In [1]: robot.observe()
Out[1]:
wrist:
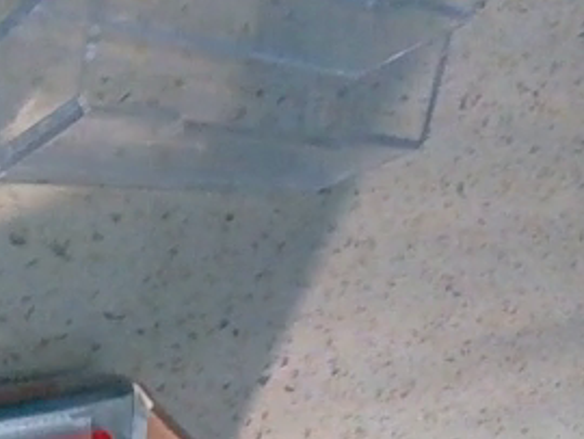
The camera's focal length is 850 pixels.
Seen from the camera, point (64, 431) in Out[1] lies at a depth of 20.7 cm.
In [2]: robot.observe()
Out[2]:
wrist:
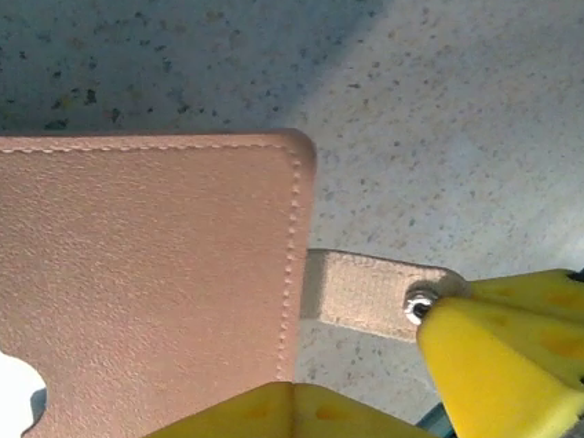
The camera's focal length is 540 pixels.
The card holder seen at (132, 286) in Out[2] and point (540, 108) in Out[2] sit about 26.0 cm from each other.
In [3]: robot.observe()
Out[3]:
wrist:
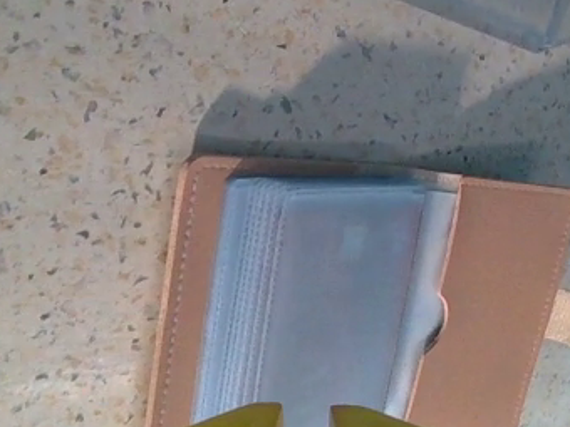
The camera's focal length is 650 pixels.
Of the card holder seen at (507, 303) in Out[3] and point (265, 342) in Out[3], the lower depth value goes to point (265, 342) in Out[3].
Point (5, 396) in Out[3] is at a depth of 15.6 cm.
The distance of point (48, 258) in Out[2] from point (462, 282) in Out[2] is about 9.2 cm.
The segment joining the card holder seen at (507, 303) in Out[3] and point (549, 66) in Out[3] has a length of 9.1 cm.
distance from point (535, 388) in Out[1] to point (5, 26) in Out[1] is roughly 28.1 cm
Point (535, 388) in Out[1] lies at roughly 38.0 cm from the camera.
